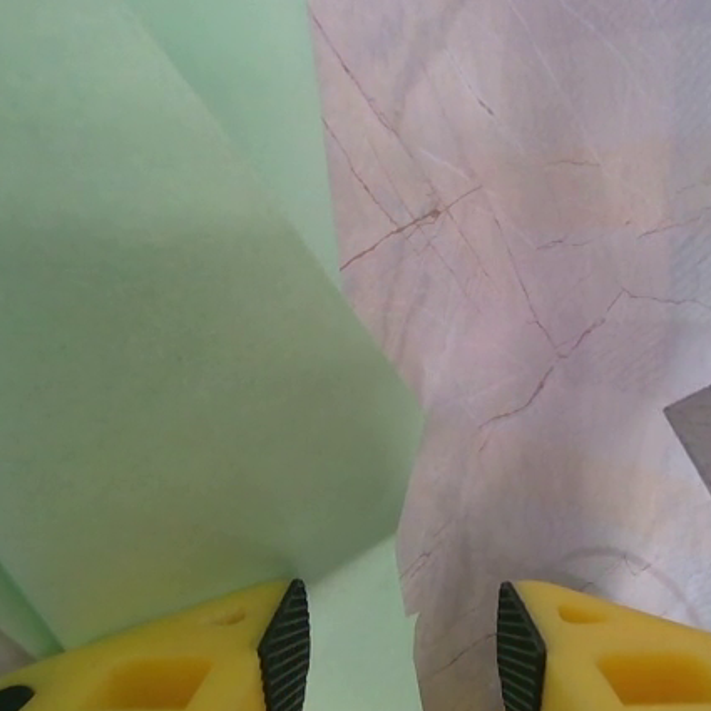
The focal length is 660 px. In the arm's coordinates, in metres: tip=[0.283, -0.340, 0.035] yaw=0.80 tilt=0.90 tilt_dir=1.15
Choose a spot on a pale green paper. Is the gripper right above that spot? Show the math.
Pale green paper: at (228, 22)
Going straight down, the gripper lands at: (332, 584)
Error right in the image ~ -0.016 m
Error up in the image ~ 0.077 m
Image right, in the arm's axes = (cos(yaw), sin(yaw)) = (cos(0.80), sin(0.80)) = (0.697, 0.717)
Image up, in the arm's axes = (-sin(yaw), cos(yaw)) = (-0.717, 0.697)
Move = error right * image right + error up * image up = -0.016 * (0.697, 0.717) + 0.077 * (-0.717, 0.697) = (-0.066, 0.042) m
Goal = tip + move = (0.283, -0.340) + (-0.066, 0.042) = (0.217, -0.298) m
Distance to move = sqrt((-0.066)**2 + 0.042**2) = 0.078 m
Lined up (within 0.02 m)? 0.078 >= 0.02, so no
